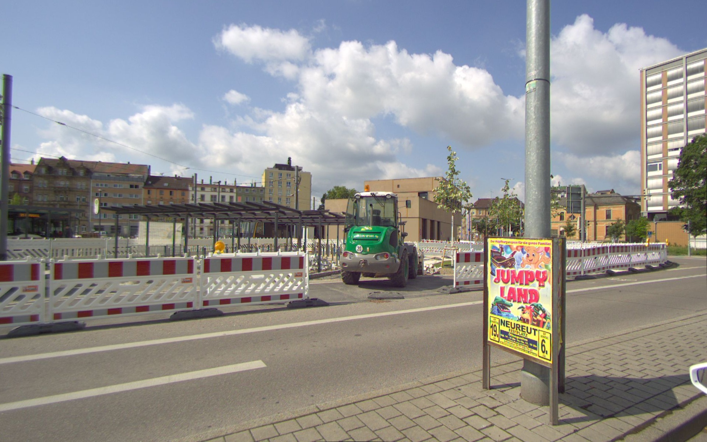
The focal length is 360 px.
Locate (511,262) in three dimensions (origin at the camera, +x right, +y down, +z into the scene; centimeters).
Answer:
(121, 29, 282)

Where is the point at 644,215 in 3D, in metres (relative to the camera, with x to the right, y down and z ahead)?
(61.07, -1.63, 76.80)

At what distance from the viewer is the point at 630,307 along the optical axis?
6993mm

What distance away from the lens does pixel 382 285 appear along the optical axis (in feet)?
33.4

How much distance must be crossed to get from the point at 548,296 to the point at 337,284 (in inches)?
211

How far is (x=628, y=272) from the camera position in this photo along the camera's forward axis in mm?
13970

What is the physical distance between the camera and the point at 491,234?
3073 millimetres

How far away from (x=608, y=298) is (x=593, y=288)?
5.72ft

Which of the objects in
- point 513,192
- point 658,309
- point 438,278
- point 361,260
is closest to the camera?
point 658,309

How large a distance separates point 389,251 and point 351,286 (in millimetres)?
1401

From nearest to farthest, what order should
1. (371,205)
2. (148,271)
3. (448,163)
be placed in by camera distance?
(148,271), (371,205), (448,163)

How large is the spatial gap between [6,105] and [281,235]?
1820 cm

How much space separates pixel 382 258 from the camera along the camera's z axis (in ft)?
31.9

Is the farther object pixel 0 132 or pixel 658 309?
pixel 0 132

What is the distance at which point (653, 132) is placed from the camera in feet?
258

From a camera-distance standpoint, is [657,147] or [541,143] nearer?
[541,143]

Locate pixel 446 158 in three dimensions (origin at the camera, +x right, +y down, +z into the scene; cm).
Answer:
(468, -324, 1877)

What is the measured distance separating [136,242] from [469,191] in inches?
668

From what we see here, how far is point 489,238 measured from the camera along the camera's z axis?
3027mm

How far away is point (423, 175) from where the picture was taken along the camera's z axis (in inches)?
1553

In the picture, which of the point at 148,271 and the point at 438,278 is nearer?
the point at 148,271

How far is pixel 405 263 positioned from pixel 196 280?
6.82 m

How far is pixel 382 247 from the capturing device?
9815 millimetres
